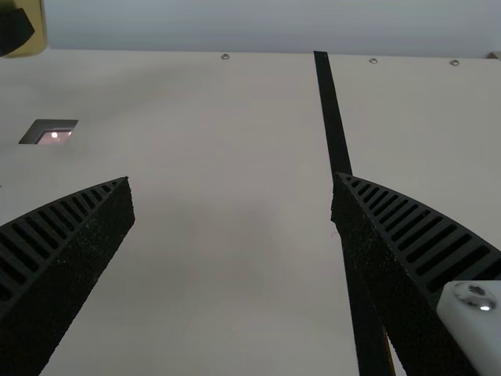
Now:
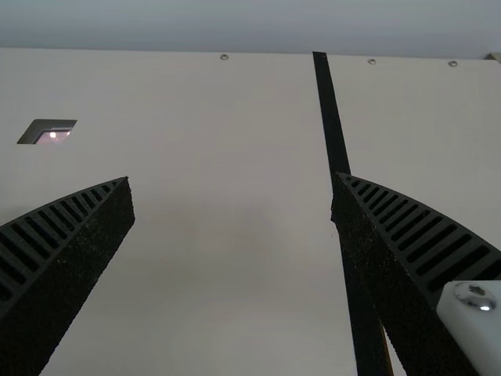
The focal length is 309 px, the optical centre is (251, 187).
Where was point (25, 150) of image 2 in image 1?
[26, 151]
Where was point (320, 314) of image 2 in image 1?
[321, 315]
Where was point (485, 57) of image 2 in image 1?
[487, 56]
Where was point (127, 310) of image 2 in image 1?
[128, 311]
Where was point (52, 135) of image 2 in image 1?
[53, 135]
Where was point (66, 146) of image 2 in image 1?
[67, 147]
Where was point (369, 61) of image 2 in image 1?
[370, 60]
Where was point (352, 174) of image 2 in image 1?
[353, 174]
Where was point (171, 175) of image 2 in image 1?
[171, 175]
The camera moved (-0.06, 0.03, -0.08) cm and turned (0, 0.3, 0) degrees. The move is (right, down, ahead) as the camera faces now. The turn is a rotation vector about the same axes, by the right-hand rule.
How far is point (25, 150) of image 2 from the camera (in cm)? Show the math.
In image 1: (26, 151)
Lens distortion: small
Without the rotation = (26, 151) rotated by (0, -0.3, 0) degrees = (24, 151)
Shift in x = 24 - 25 = -1 px, too small to triangulate
Depth by eye ≈ 39.1 cm
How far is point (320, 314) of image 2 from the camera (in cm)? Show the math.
In image 1: (321, 315)
Lens distortion: small
Without the rotation = (321, 315) rotated by (0, -0.3, 0) degrees = (319, 315)
Shift in x = 319 - 320 = -1 px, too small to triangulate
Depth by eye ≈ 26.3 cm
